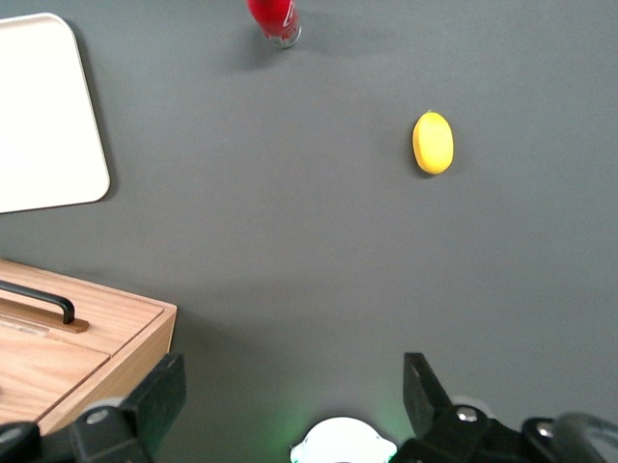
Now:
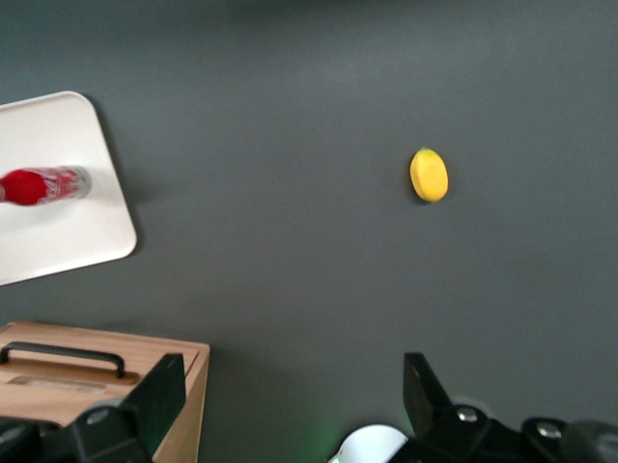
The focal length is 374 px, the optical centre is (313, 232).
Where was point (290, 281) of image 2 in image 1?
[267, 246]
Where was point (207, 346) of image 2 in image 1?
[174, 307]
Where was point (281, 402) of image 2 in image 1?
[248, 378]
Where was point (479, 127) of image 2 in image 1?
[497, 94]
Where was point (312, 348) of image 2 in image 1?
[286, 323]
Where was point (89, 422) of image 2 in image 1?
on the gripper
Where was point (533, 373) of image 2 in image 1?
[532, 384]
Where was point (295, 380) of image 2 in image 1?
[265, 356]
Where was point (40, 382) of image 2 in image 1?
out of view
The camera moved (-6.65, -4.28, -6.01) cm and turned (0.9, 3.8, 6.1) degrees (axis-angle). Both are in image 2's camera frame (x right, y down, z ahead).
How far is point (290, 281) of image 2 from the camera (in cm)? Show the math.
Match in image 1: (267, 246)
Lens distortion: small
Corrected for the turn = (267, 246) rotated by (-0.9, -3.8, -6.1) degrees = (244, 258)
Shift in x = 244 - 290 = -46 px
Pixels from centre = 244 - 313 = -69 px
Depth = (focal length · move right - pixels from centre · move ahead) / shift = (374 · (-6.65) - (-69) · (-6.01)) / (-46) = (-2487.1 - 414.69) / (-46) = -2901.79 / (-46) = 63.1 cm
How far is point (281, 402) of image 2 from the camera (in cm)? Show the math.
Match in image 1: (248, 378)
Lens distortion: small
Corrected for the turn = (248, 378) rotated by (-0.9, -3.8, -6.1) degrees = (238, 394)
Shift in x = 238 - 281 = -43 px
Pixels from centre = 238 - 313 = -75 px
Depth = (focal length · move right - pixels from centre · move ahead) / shift = (374 · (-6.65) - (-75) · (-6.01)) / (-43) = (-2487.1 - 450.75) / (-43) = -2937.85 / (-43) = 68.3 cm
